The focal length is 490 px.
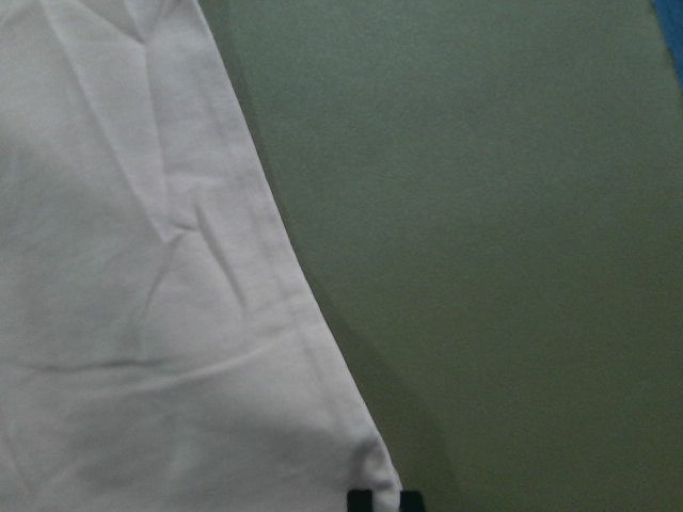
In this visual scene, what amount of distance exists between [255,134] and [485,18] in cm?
8.2

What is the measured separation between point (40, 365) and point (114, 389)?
26 mm

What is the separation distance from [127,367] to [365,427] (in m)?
0.078

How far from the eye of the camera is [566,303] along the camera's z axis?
0.152 m

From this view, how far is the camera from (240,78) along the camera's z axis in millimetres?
161

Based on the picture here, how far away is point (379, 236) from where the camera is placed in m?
0.156

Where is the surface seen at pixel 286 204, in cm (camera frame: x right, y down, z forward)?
(-1.8, -1.6, 15.9)

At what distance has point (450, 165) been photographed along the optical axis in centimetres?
15.6

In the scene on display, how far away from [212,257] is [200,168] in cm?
3.0

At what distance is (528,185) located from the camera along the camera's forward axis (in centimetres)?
15.4

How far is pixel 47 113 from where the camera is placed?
0.165 metres

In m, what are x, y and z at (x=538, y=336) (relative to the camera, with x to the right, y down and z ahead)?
(0.060, 0.025, 0.152)

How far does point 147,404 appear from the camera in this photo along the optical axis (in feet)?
0.516

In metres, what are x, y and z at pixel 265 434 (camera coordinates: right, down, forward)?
(-0.024, 0.056, 0.154)

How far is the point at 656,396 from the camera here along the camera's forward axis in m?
0.149

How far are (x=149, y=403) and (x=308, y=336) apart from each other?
5.5 centimetres

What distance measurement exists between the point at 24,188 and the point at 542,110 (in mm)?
171

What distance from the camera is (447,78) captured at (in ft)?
0.516
